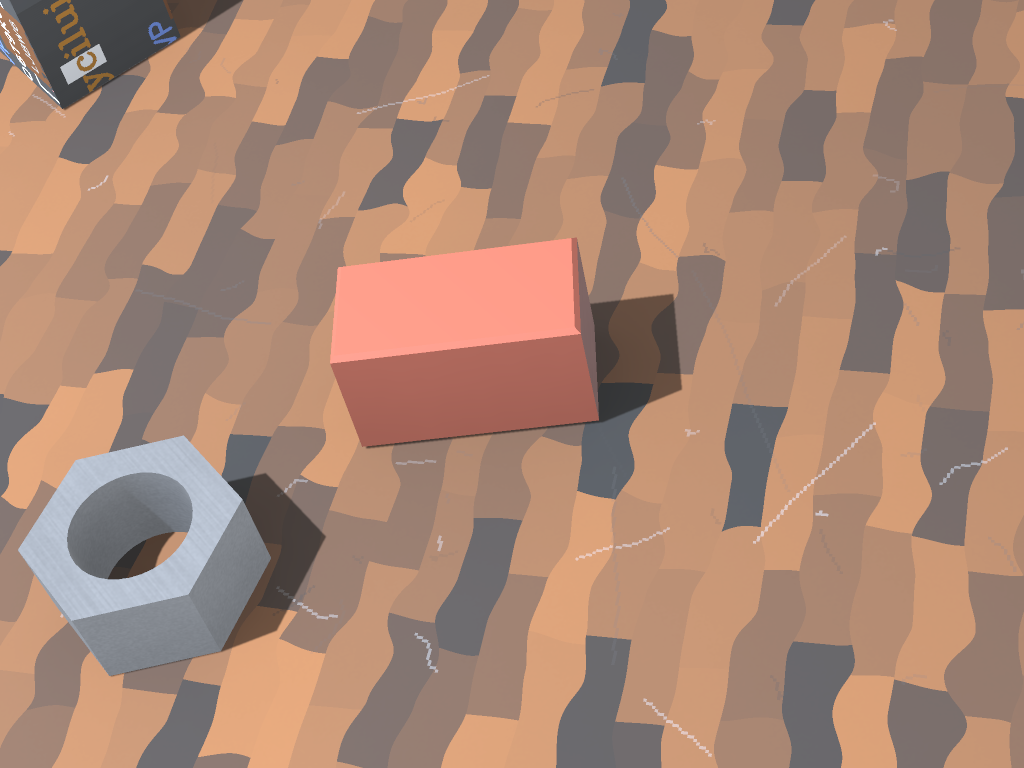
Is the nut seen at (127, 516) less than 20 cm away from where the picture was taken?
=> no
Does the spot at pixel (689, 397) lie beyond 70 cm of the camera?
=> no
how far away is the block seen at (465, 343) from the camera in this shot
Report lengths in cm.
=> ~33.3 cm
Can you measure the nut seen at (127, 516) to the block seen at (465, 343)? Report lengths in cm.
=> ~7.7 cm
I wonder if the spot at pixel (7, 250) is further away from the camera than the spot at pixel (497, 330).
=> yes
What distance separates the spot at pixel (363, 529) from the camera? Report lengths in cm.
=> ~34.5 cm
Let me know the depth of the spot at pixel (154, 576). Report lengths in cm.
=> ~32.0 cm
